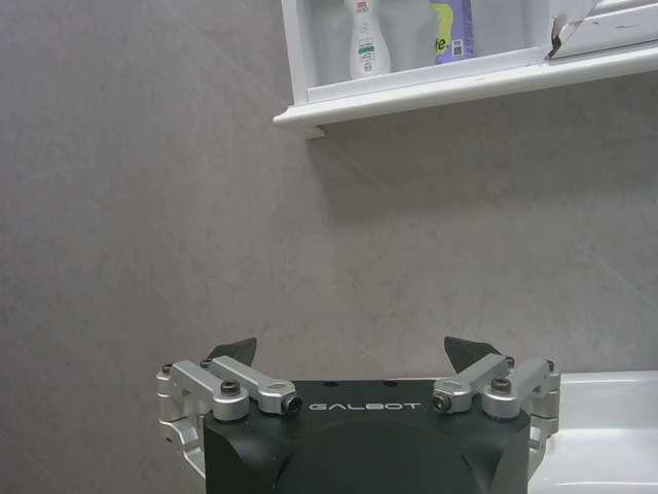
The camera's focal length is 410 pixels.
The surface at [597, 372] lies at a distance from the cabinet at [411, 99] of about 44 cm.
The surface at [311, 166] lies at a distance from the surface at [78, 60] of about 42 cm.
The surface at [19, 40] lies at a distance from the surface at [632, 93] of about 90 cm.
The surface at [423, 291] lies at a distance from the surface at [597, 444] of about 28 cm.
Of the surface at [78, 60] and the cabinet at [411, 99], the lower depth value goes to the cabinet at [411, 99].
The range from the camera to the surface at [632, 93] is 48 cm.
